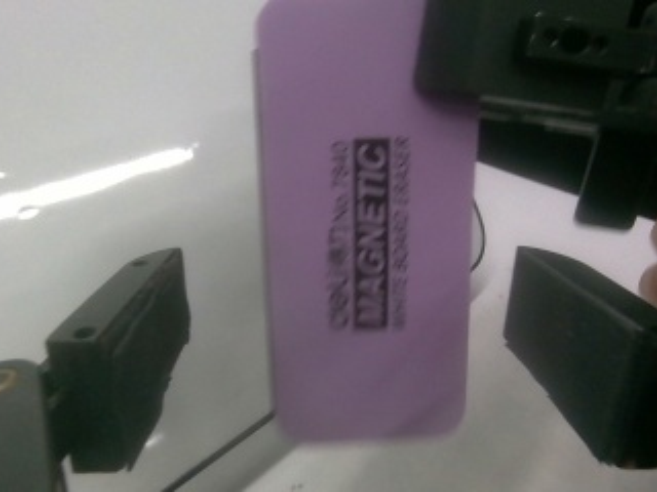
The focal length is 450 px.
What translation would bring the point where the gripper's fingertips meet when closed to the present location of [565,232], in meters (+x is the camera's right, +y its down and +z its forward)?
(0.204, -0.019, 0.286)

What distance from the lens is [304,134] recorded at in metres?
0.095

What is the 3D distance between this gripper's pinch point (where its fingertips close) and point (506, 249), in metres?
0.292

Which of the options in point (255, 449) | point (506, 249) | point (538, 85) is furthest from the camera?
point (506, 249)

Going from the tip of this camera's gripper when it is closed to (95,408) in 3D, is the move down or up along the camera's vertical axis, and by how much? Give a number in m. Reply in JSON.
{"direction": "down", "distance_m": 0.017}

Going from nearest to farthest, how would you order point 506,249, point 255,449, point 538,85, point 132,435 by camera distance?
point 132,435, point 538,85, point 255,449, point 506,249

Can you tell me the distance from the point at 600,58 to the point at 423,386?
80 millimetres

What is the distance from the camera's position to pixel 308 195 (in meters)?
0.098

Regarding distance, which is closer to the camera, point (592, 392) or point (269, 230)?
point (592, 392)

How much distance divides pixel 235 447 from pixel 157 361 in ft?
0.470

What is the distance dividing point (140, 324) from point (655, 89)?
0.110 meters

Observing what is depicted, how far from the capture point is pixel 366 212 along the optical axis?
0.104 metres

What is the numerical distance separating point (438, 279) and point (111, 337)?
7.2 cm

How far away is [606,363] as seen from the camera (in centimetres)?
7.3

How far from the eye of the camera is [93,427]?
0.066 m

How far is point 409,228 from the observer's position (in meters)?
0.105

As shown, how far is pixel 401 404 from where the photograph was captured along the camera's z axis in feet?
0.347

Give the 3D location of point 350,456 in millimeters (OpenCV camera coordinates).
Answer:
(10, 98, 207)

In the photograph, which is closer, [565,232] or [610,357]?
[610,357]

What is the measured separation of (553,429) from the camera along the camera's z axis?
0.756 feet

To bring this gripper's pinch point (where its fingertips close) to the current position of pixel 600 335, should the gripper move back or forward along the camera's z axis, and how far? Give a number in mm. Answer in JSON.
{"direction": "back", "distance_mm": 39}

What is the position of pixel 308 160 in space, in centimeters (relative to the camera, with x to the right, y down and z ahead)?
(-0.4, -1.8, 9.7)

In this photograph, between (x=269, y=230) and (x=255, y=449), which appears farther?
(x=255, y=449)

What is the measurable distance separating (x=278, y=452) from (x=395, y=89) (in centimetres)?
17.2

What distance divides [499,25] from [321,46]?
0.036 m

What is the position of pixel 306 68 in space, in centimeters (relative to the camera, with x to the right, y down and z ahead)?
(-0.5, -3.7, 9.2)

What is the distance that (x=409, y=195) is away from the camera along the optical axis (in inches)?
4.09
